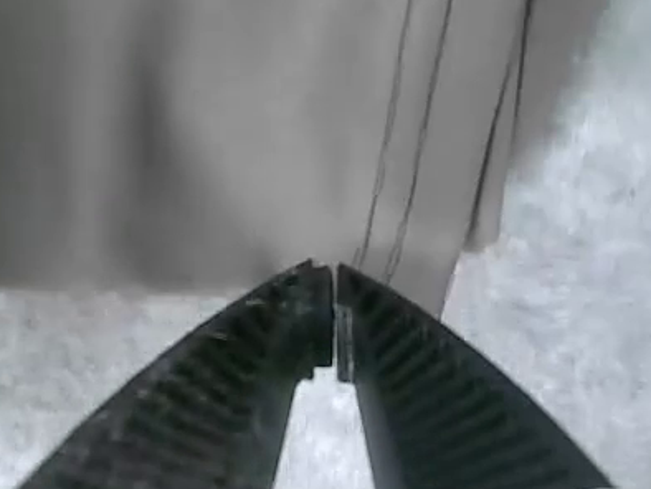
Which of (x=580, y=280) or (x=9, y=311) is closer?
(x=580, y=280)

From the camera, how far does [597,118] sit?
0.487ft

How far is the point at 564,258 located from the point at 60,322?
0.131 m

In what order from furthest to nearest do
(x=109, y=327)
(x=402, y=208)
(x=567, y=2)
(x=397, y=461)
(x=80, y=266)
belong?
(x=109, y=327)
(x=80, y=266)
(x=402, y=208)
(x=567, y=2)
(x=397, y=461)

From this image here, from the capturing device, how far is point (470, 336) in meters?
0.196

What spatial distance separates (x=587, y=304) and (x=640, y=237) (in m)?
0.024

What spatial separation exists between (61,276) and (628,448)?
0.164m

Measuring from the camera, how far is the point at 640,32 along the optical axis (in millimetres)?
135

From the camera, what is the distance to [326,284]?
0.132m

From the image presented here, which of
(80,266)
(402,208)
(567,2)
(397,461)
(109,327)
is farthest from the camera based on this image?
(109,327)

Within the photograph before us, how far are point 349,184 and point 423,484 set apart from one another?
8.1cm

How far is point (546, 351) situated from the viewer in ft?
0.646

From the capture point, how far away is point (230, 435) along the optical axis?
95 mm

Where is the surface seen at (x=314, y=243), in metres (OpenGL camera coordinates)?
(-0.002, 0.000, -0.170)

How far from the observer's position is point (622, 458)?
22.5 centimetres

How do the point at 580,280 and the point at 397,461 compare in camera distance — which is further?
the point at 580,280

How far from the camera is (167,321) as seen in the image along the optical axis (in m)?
0.201

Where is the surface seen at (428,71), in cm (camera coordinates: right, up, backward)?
(2.0, 3.3, -13.9)

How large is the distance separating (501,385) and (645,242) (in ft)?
0.280

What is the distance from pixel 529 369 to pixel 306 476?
82mm

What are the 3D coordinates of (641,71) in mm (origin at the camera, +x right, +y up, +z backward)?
(61, 33, -141)

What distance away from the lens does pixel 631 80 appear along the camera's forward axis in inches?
5.59

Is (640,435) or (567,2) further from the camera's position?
(640,435)
